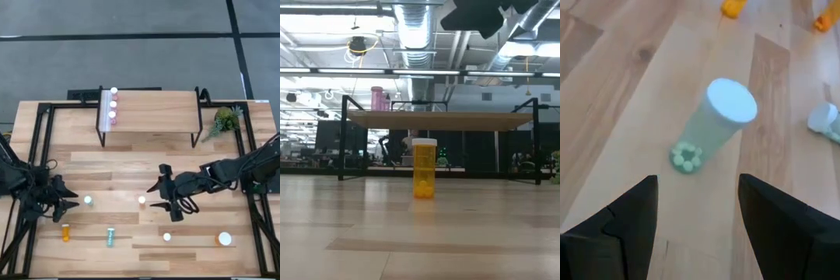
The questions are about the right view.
Q1. What's the range from the camera to the spot at pixel (590, 119) in metres? No need to be exact. Return JSON.
A1. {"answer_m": 0.15}

Q2. Looking at this photo, is the teal bottle at (714, 124) or the spot at pixel (820, 145) farther from where the picture was taken? Return JSON.
A2. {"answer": "spot at pixel (820, 145)"}

Q3. depth from camera for the spot at pixel (581, 117)
Answer in metres. No need to be exact. Return JSON.
A3. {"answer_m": 0.15}

Q4. How much is the distance from the teal bottle at (714, 124) to the spot at pixel (726, 182) in metres? No need to be exact. Return JSON.
A4. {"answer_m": 0.07}

Q5. Tell me the distance from the viewpoint to the spot at pixel (659, 67). Answer in metres. No need to be exact. Return JSON.
A5. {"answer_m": 0.20}

Q6. What's farther from the viewpoint: the spot at pixel (566, 11) or the spot at pixel (749, 37)? Return JSON.
A6. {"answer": "spot at pixel (749, 37)"}

